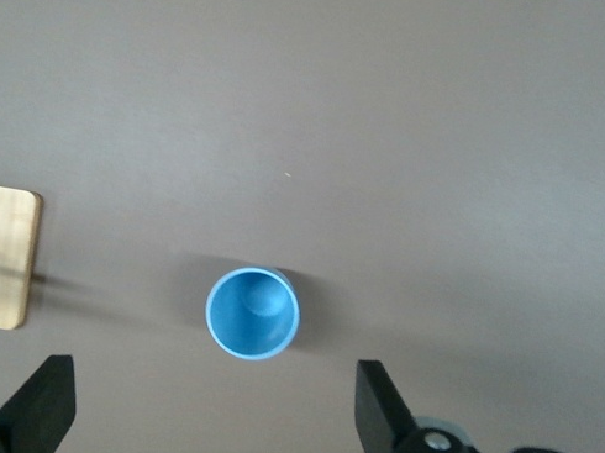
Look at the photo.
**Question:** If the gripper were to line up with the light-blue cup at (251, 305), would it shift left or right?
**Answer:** right

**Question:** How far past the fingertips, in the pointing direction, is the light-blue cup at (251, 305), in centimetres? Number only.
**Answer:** 33.7

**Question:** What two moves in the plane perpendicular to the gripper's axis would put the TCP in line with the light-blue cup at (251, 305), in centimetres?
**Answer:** 1.5 to the right; 7.4 down

